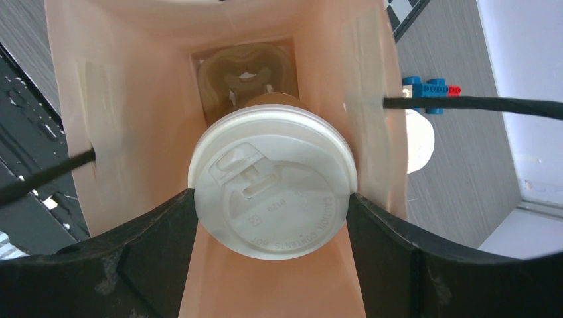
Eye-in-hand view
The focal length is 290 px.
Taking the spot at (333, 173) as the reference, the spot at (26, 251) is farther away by 166 millimetres.
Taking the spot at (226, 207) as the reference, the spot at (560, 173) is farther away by 497 millimetres.
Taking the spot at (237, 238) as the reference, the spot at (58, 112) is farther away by 157 millimetres.
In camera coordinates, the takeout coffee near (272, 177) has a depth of 136 millimetres.
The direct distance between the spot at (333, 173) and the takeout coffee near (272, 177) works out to 29 millimetres.
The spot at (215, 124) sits 134 millimetres from the camera.
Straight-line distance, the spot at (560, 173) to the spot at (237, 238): 818 millimetres.
